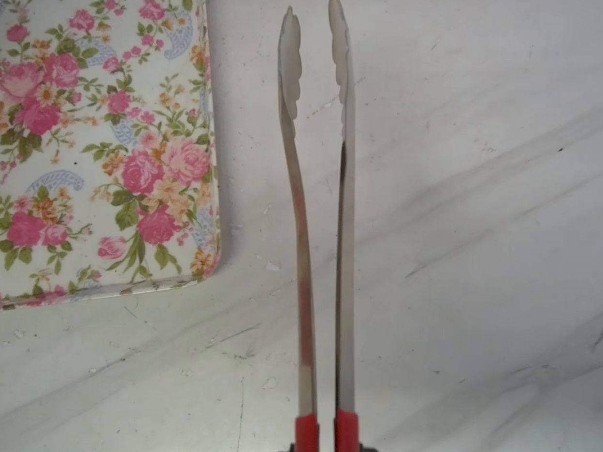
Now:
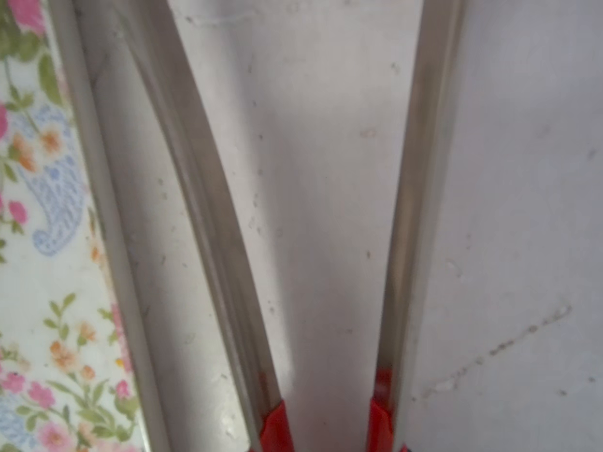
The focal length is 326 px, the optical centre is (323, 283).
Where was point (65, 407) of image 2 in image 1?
[160, 122]
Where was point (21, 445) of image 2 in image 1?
[127, 145]
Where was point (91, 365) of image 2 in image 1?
[179, 102]
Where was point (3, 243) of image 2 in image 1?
[148, 54]
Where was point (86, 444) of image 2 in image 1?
[166, 140]
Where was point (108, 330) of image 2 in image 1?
[191, 87]
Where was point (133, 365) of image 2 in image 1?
[201, 100]
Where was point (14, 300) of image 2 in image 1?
[147, 76]
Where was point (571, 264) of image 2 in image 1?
[364, 65]
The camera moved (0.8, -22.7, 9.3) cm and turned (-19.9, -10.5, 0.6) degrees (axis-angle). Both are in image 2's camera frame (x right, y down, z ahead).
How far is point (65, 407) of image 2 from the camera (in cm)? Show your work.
Match in image 1: (160, 122)
Lens distortion: small, but non-square pixels can throw off triangulation
Estimated depth ≈ 11.1 cm
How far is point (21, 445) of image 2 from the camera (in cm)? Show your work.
Match in image 1: (127, 145)
Lens distortion: small, but non-square pixels can throw off triangulation
Estimated depth ≈ 11.9 cm
